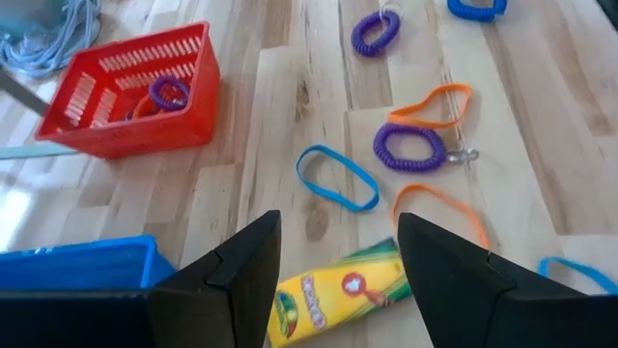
Is point (404, 21) less than 0.2 m from the camera?
a. Yes
b. No
-> b
Is point (136, 284) less than 0.3 m from the camera?
a. Yes
b. No
-> a
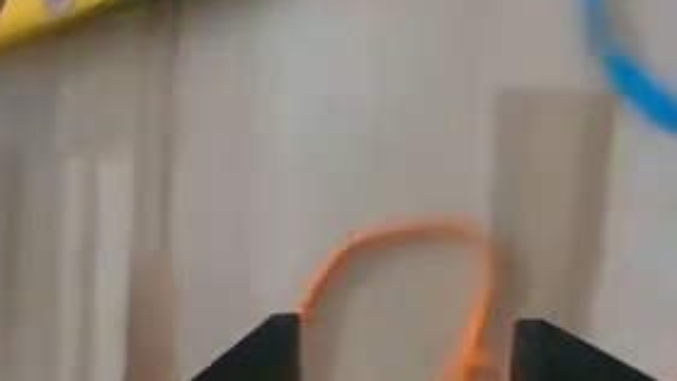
Is point (391, 289) less than 0.35 m from the camera?
a. Yes
b. No
-> a
Is point (646, 253) less than 0.3 m from the camera?
a. Yes
b. No
-> a
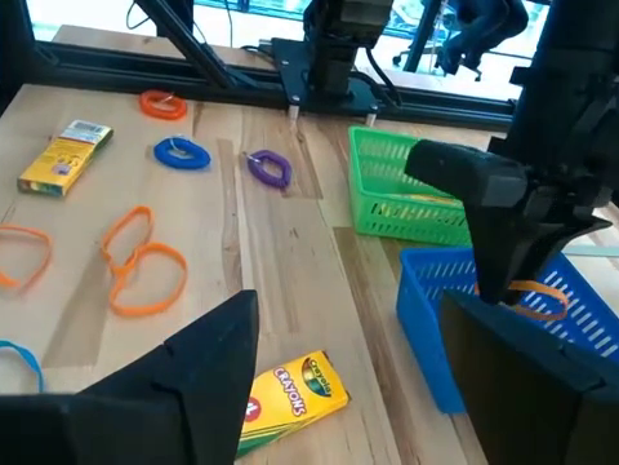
Is point (295, 209) less than 0.6 m from the camera?
a. No
b. Yes
-> b
Is point (397, 193) less than 1 m from the camera?
a. No
b. Yes
-> b
